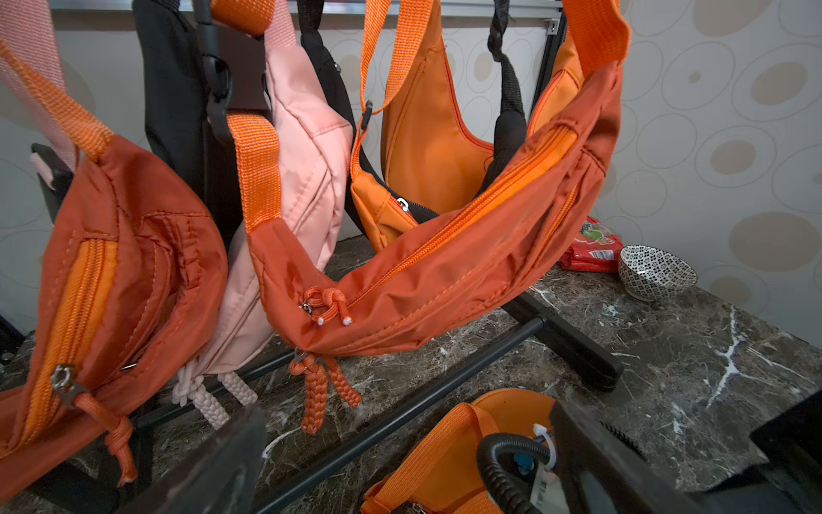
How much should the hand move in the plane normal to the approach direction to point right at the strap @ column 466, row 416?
right 69 mm, down 219 mm
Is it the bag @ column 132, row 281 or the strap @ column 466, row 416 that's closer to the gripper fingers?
bag
